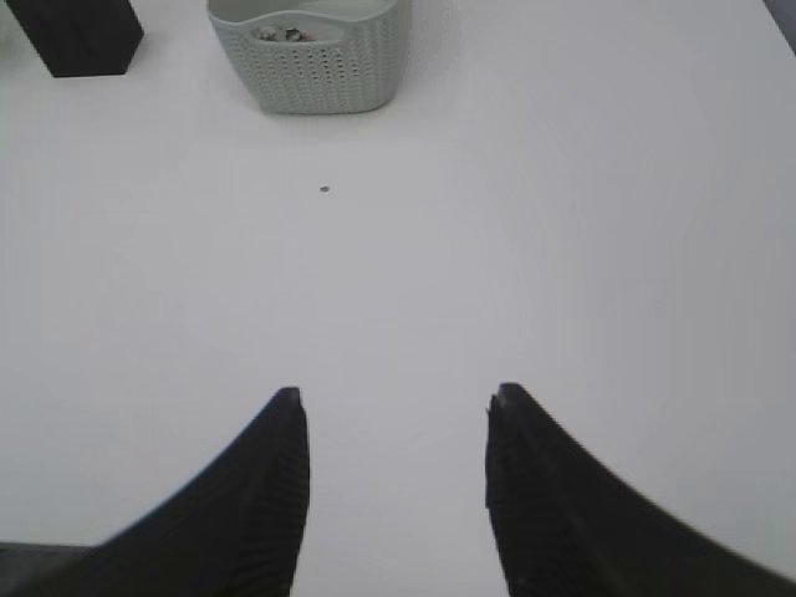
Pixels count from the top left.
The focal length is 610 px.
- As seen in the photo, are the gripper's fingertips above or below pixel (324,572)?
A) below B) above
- B
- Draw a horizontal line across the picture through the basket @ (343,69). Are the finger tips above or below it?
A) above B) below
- B
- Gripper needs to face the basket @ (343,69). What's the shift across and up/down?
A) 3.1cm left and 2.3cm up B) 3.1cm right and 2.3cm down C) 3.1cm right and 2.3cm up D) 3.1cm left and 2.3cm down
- A
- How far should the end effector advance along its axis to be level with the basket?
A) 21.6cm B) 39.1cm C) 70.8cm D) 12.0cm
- B
